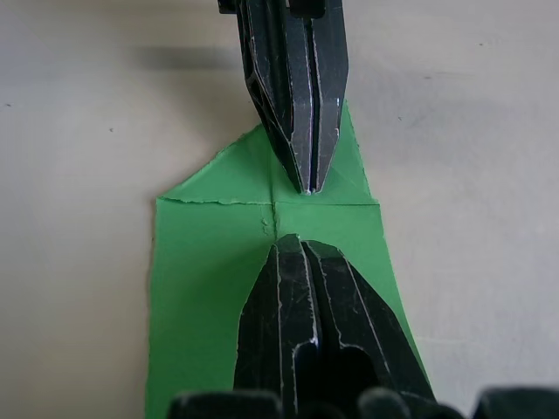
Q1. Please report the distance between the lens and the point at (158,282). (Unit: centimeters) No need to be exact.
A1. 9 centimetres from the camera.

Q2. I want to know how far the point at (305,81) is from the camera. (Unit: centimeters) No need to be exact.
A2. Depth: 10 centimetres.

Q3. Please tell me the depth of the point at (30,237) as seen from the camera. (Unit: centimeters) No need to be exact.
A3. I'd say 9 centimetres.

Q4. As seen in the photo, which lies farther from the camera: the point at (293,15) or the point at (397,47)?
A4. That would be the point at (397,47).

Q5. Quick one: depth of the point at (368,257) in centimeters? No need to be exact.
A5. The depth is 11 centimetres.

Q6. What's the depth of the point at (180,143) in this frame in centimeters? No need to be exact.
A6. Roughly 12 centimetres.

